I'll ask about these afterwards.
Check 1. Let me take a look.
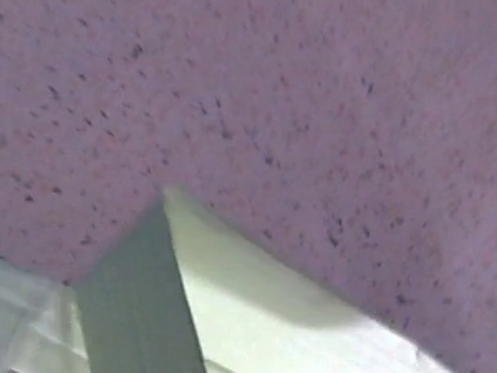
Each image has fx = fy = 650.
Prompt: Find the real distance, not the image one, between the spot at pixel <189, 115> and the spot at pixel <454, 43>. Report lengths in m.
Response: 0.170 metres

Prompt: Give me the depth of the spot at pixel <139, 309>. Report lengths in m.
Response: 0.101 metres

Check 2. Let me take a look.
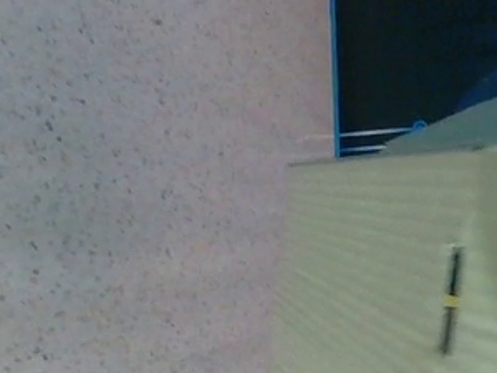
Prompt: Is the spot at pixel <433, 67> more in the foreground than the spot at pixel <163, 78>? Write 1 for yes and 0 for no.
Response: 0

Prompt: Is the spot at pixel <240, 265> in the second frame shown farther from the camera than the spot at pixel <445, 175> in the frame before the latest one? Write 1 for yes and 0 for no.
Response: 1

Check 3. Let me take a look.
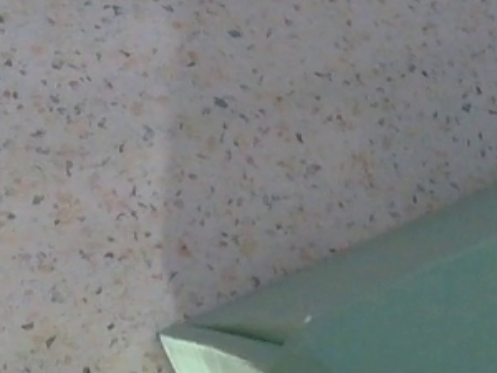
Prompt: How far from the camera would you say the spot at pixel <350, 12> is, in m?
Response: 0.246 metres

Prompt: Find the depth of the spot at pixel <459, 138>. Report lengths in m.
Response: 0.245 metres

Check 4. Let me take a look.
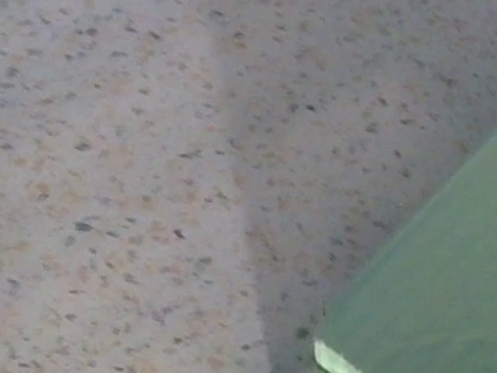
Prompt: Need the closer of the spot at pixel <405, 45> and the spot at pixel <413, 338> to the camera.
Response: the spot at pixel <413, 338>

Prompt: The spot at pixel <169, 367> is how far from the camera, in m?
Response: 0.187 metres

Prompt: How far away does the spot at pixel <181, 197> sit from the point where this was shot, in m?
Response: 0.204 metres

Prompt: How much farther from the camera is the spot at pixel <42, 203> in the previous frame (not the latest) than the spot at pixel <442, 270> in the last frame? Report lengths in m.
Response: 0.112 metres

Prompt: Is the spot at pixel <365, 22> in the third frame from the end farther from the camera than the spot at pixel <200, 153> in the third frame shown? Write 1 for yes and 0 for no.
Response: 1

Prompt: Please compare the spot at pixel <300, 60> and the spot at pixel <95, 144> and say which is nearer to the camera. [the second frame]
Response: the spot at pixel <95, 144>

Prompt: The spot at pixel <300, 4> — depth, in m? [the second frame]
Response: 0.647 metres

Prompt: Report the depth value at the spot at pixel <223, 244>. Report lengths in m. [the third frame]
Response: 0.208 metres

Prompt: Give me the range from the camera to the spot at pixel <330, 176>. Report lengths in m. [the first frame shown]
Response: 0.242 metres

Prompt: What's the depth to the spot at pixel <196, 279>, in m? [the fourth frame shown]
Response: 0.196 metres

